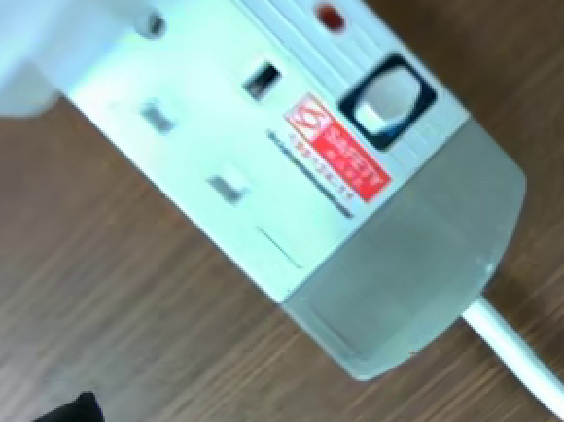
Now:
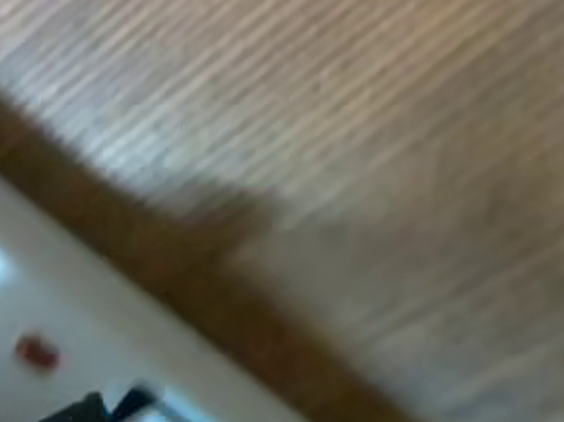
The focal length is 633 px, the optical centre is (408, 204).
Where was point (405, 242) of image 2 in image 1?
hidden
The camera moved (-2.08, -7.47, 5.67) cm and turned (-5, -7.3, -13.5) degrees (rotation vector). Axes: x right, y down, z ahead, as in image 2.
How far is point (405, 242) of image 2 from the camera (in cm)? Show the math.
Match in image 1: hidden, so can't triangulate
Estimated depth ~ 11.0 cm
